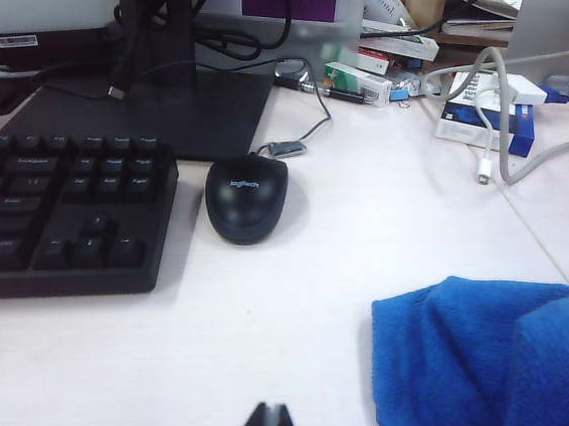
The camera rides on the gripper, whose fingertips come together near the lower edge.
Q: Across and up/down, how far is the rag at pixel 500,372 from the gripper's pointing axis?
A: right 10 cm and down 9 cm
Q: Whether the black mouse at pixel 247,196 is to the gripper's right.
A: nope
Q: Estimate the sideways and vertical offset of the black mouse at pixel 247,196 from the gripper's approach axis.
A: left 4 cm and down 6 cm
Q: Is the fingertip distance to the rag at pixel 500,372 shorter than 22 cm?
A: yep
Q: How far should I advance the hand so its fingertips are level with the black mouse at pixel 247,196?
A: 23 cm
